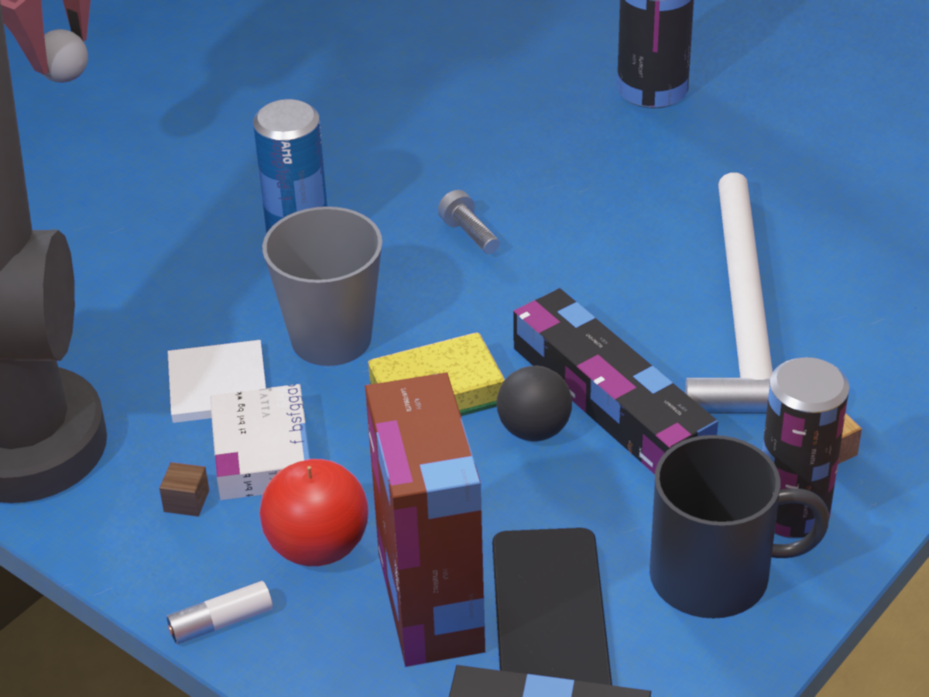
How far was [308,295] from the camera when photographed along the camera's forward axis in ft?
4.803

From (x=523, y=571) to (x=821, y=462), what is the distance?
0.720 feet

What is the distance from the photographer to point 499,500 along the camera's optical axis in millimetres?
1415

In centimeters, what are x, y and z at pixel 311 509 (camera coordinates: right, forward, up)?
(-10.5, 132.6, -11.1)

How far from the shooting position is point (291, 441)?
4.692ft

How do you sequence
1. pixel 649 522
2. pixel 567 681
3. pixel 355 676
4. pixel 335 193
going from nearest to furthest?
pixel 567 681 < pixel 355 676 < pixel 649 522 < pixel 335 193

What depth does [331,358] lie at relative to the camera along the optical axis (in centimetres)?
152.0

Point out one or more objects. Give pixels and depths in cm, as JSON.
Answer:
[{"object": "ball", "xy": [534, 403], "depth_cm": 142.1}, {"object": "can", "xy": [289, 159], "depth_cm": 154.6}]

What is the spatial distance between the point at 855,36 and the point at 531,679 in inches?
34.65

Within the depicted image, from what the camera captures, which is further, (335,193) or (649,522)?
(335,193)

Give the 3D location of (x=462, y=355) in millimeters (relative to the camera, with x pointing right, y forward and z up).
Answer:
(-1, 1492, -5)

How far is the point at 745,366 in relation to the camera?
1.483m

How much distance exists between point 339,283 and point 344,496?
0.193 meters

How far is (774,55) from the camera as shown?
1833 millimetres

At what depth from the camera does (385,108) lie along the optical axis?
1.784 m

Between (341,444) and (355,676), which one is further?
(341,444)

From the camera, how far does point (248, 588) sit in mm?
1332

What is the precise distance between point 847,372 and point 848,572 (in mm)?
207
